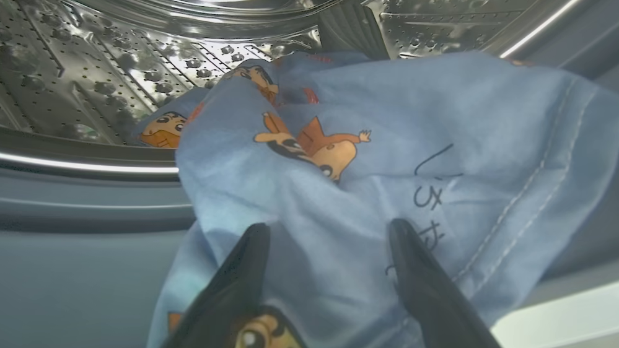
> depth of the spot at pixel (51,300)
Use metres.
0.103
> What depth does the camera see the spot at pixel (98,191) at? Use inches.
5.4
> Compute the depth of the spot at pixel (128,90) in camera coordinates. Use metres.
0.313
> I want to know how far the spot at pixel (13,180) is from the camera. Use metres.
0.124
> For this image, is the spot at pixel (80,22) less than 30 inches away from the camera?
Yes
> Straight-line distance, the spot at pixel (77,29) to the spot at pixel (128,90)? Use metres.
0.080
